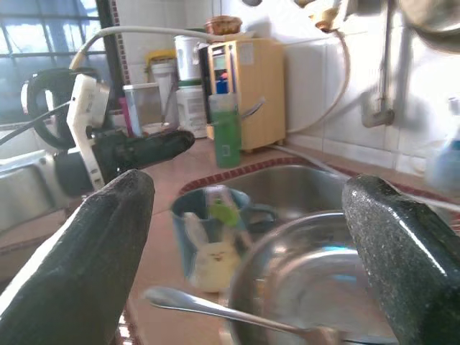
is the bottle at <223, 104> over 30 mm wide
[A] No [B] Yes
B

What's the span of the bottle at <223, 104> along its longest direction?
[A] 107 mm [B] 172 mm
B

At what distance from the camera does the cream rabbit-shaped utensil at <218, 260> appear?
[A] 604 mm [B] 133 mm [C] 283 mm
C

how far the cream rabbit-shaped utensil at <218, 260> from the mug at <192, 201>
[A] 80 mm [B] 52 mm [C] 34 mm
A

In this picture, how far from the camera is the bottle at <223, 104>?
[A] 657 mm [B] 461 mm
A

